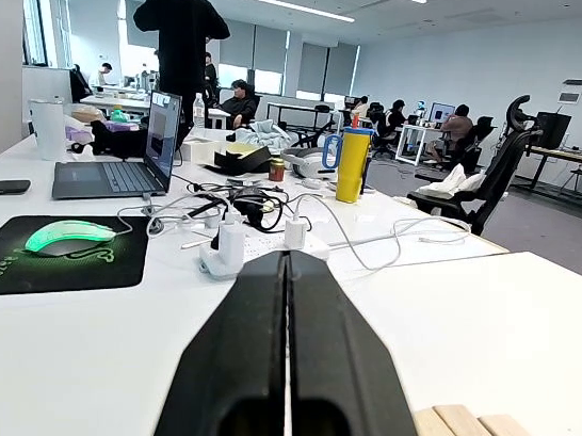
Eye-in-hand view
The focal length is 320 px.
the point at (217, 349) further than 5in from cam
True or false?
False
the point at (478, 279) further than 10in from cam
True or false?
True
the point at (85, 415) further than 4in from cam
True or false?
True
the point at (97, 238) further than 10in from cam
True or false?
True
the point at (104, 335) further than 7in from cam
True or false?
True
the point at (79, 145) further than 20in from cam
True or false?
True
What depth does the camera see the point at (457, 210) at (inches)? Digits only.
61.2
